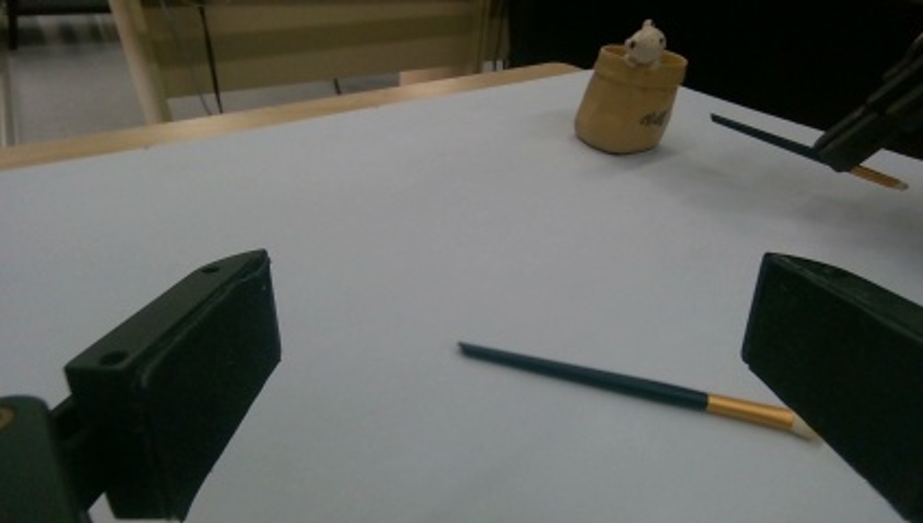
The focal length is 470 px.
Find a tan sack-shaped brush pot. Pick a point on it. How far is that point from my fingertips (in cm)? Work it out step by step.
Where the fingertips would meet: pixel (503, 270), depth ≈ 11.2 cm
Tan sack-shaped brush pot: pixel (625, 105), depth ≈ 39.3 cm
Ahead = object depth − fingertip depth = 39.3 − 11.2 = 28.1 cm
Right of the fingertips ≈ 12.7 cm
Down from the fingertips ≈ -13.2 cm
Straight-line distance = √(ahead² + right² + down²) = √(28.1² + 12.7² + (-13.2)²) = 33.5 cm
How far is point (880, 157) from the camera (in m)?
0.457
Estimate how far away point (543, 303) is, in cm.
25.1
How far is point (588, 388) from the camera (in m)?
0.208
